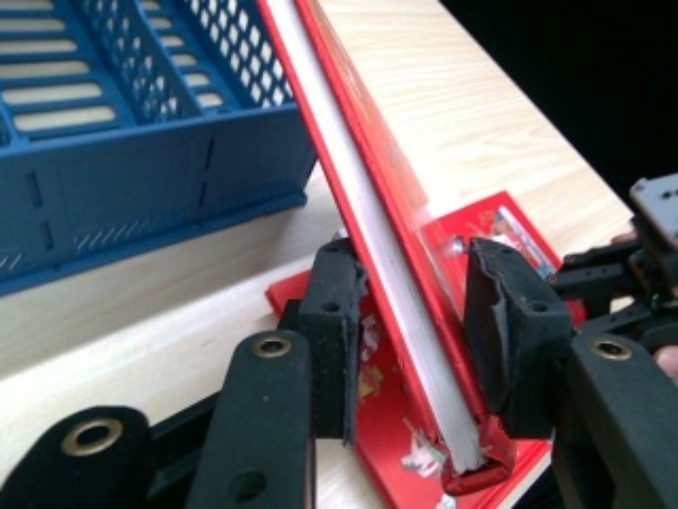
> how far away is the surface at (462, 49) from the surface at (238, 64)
Approximately 34.0 cm.
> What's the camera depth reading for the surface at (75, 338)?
Approximately 25.4 cm.
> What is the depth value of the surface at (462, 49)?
Approximately 58.0 cm.
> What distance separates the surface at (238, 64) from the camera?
Approximately 36.8 cm.
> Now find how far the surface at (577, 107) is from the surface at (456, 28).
Approximately 71.3 cm.
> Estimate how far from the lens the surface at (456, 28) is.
Approximately 60.6 cm.
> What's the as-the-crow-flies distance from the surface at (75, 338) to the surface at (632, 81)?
Approximately 117.3 cm.
